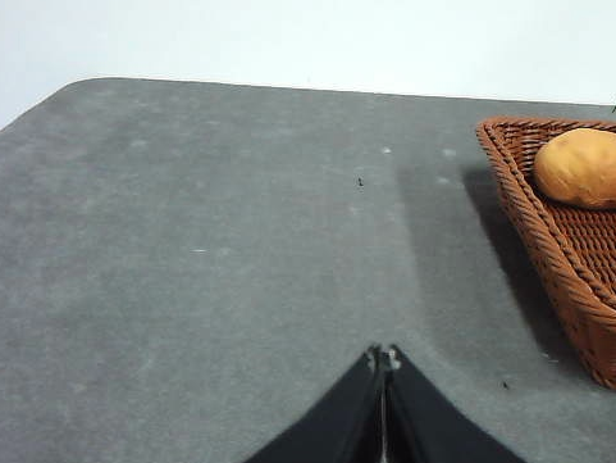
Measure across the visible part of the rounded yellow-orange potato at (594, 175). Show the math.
Physical size ~ 6.0 cm
Endpoints: (588, 208), (603, 131)
Size in the image = sqrt((603 - 588)**2 + (208 - 131)**2) = 78 px
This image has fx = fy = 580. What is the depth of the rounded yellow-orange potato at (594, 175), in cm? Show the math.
Distance from the camera = focal length * physical size / size in the image = 580 * 6.0 / 78 = 44.6 cm
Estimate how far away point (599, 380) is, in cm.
31.0
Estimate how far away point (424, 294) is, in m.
0.37
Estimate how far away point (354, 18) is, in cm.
70.8
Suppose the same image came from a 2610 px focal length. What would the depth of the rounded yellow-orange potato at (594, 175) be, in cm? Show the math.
Distance from the camera = focal length * physical size / size in the image = 2610 * 6.0 / 78 = 200.8 cm
